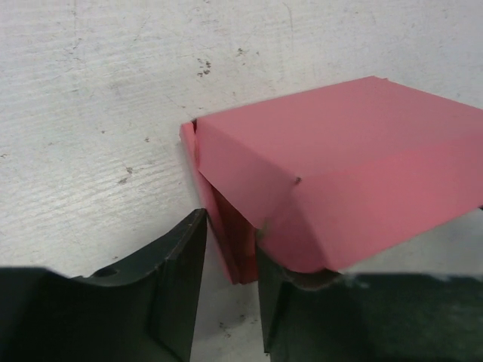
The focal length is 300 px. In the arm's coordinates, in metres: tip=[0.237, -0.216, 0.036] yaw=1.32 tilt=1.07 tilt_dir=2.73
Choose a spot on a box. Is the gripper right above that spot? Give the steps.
Box: at (347, 167)
Spot straight below the gripper: (230, 218)
Offset right in the picture: about 0.020 m
Offset up in the picture: about 0.013 m
Picture right, in the arm's axes = (cos(yaw), sin(yaw)) = (cos(1.32), sin(1.32)) = (0.248, 0.969)
Picture up, in the arm's axes = (-sin(yaw), cos(yaw)) = (-0.969, 0.248)
Move = offset right * picture right + offset up * picture up = 0.020 * (0.248, 0.969) + 0.013 * (-0.969, 0.248) = (-0.008, 0.023) m
New position = tip + move = (0.237, -0.216) + (-0.008, 0.023) = (0.229, -0.193) m
Length of the move = sqrt((-0.008)^2 + 0.023^2) = 0.024 m
Lined up (within 0.02 m)? 0.024 >= 0.02, so no
